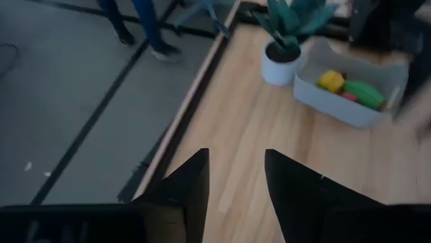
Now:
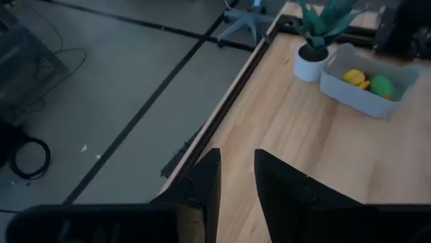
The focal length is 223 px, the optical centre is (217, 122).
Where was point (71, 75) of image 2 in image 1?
[2, 77]
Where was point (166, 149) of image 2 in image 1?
[128, 156]
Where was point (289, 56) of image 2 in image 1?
[255, 54]
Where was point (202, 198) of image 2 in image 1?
on the gripper
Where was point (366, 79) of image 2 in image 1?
[345, 81]
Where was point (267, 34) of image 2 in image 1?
[226, 26]
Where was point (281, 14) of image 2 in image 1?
[241, 1]
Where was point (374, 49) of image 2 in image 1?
[349, 42]
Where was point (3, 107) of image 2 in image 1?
out of view
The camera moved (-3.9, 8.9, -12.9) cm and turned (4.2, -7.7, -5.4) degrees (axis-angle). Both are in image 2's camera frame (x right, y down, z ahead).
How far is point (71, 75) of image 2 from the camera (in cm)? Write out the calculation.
Match in image 1: (2, 77)
Lens distortion: small
Corrected for the turn = (2, 77) rotated by (-4.2, 7.7, 5.4) degrees = (59, 81)
Shift in x = 59 - 71 = -12 px
Pixels from centre = 59 - 217 = -158 px
Depth = (focal length * move right - pixels from centre * move ahead) / shift = (223 * (-3.9) - (-158) * (-12.9)) / (-12) = (-869.7 - 2038.2) / (-12) = -2907.9 / (-12) = 242.3 cm
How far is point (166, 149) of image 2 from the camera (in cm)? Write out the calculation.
Match in image 1: (128, 156)
Lens distortion: small
Corrected for the turn = (128, 156) rotated by (-4.2, 7.7, 5.4) degrees = (157, 164)
Shift in y = 164 - 149 = 15 px
Pixels from centre = 164 - 122 = 42 px
Depth = (focal length * move down - pixels from centre * move ahead) / shift = (223 * 8.9 - 42 * (-12.9)) / 15 = (1984.7 - (-541.8)) / 15 = 2526.5 / 15 = 168.4 cm
